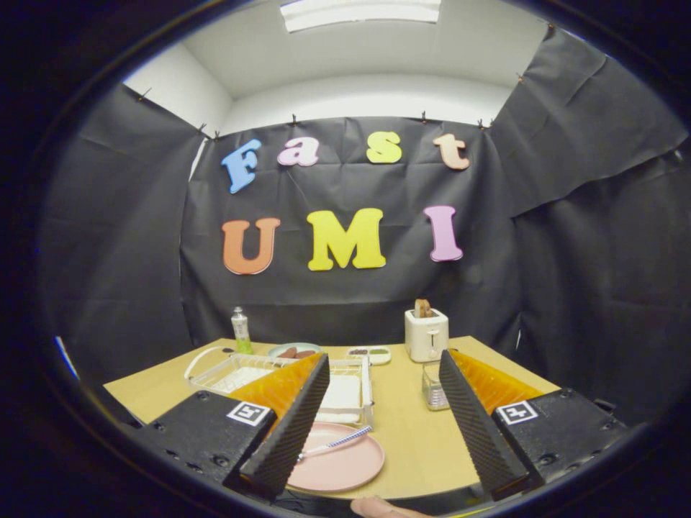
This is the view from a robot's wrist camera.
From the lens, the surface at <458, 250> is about 101 centimetres away.
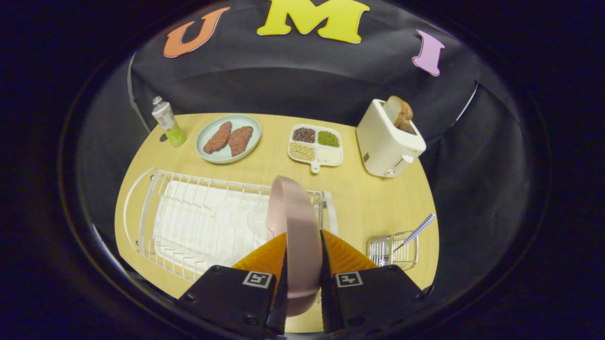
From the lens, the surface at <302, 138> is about 47 centimetres away.
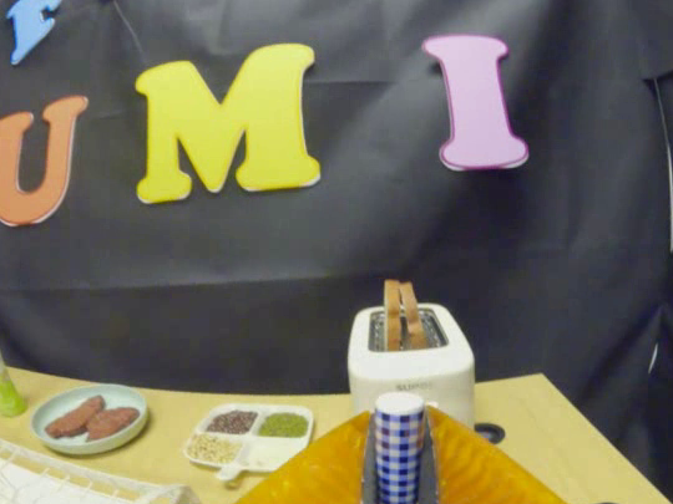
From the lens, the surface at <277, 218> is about 68 centimetres away.
